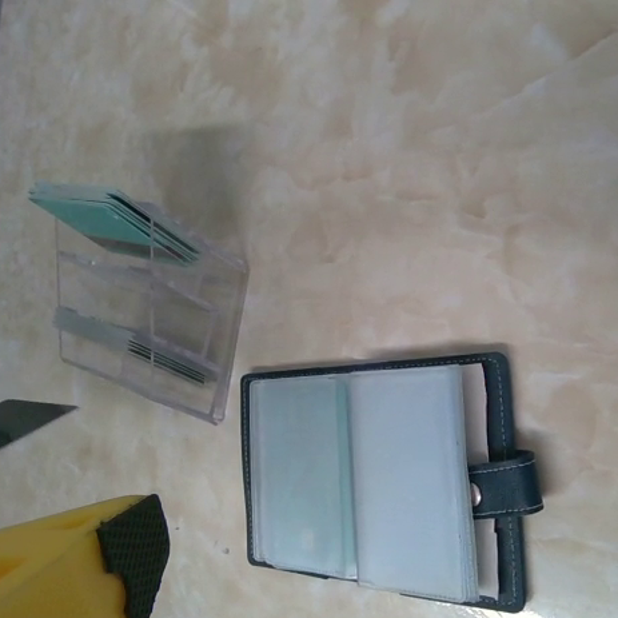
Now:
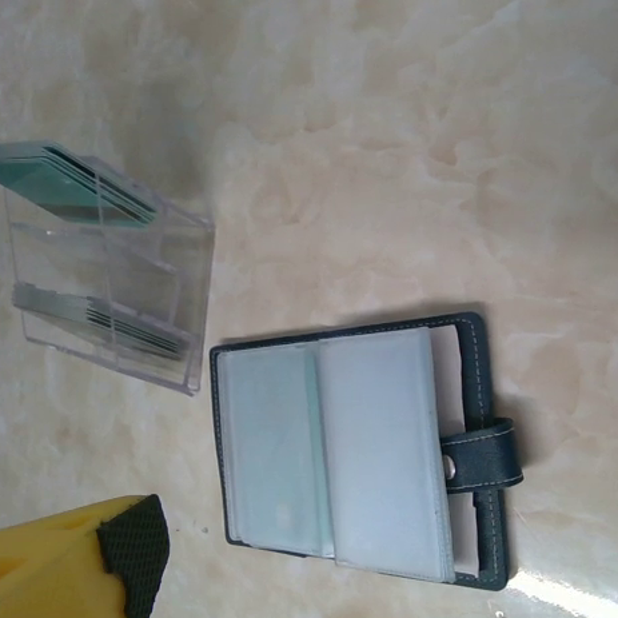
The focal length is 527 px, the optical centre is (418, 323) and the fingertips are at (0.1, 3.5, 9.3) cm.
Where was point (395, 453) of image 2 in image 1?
[423, 480]
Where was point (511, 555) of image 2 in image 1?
[529, 580]
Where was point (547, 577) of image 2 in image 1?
[562, 601]
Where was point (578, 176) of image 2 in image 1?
[597, 235]
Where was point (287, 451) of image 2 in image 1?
[315, 476]
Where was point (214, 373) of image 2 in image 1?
[244, 399]
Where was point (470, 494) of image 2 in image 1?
[492, 521]
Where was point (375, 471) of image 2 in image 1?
[403, 496]
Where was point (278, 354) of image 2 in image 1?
[310, 384]
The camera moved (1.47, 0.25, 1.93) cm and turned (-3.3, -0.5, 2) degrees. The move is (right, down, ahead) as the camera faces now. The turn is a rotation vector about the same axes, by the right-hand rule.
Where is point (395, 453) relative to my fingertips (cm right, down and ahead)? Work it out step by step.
In image 1: (423, 480)
Lens distortion: small
With the camera's turn undone = (423, 480) rotated by (3.3, 0.5, -2) degrees = (432, 447)
Parallax in x = 432 - 395 = 37 px
Pixels from centre = 432 - 418 = 14 px
Depth = (focal length * move right - pixels from centre * move ahead) / parallax = (527 * 1.47 - 14 * 1.93) / 37 = (774.69 - 27.02) / 37 = 747.67 / 37 = 20.2 cm
Right of the camera = (x - centre x) * depth / focal length = (395 - 418) * 20.2 / 527 = -0.9 cm
Down from the camera = (y - centre y) * depth / focal length = (453 - 323) * 20.2 / 527 = 5.0 cm
From the fingertips = (right, down, depth) - fingertips = (-0.9, 5.0, 20.2) - (0.1, 3.5, 9.3) = (-1.0, 1.5, 10.9) cm
Would the fingertips close on that exact spot? no
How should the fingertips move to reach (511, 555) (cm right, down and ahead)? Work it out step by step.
In image 1: (529, 580)
Lens distortion: small
With the camera's turn undone = (529, 580) rotated by (3.3, 0.5, -2) degrees = (539, 540)
Parallax in x = 539 - 511 = 28 px
Pixels from centre = 539 - 418 = 121 px
Depth = (focal length * move right - pixels from centre * move ahead) / parallax = (527 * 1.47 - 121 * 1.93) / 28 = (774.69 - 233.53) / 28 = 541.16 / 28 = 19.3 cm
Right of the camera = (x - centre x) * depth / focal length = (511 - 418) * 19.3 / 527 = 3.4 cm
Down from the camera = (y - centre y) * depth / focal length = (555 - 323) * 19.3 / 527 = 8.5 cm
From the fingertips = (right, down, depth) - fingertips = (3.4, 8.5, 19.3) - (0.1, 3.5, 9.3) = (3.3, 5.0, 10.0) cm
Would the fingertips close on that exact spot? no
